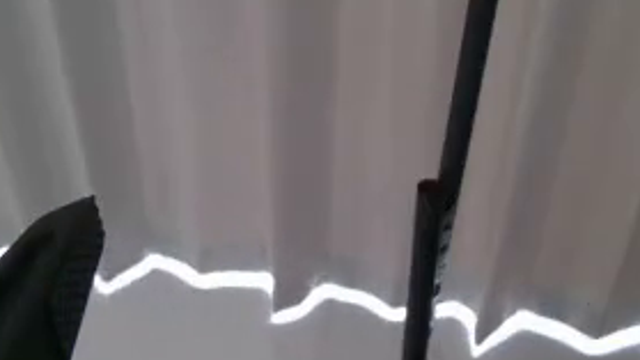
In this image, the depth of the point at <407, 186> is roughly 1.41 meters.
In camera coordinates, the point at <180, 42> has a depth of 1.30 meters.
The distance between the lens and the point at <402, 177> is 1.39 meters.
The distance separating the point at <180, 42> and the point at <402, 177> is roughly 0.46 meters.
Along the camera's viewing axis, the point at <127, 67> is 1.37 meters out.
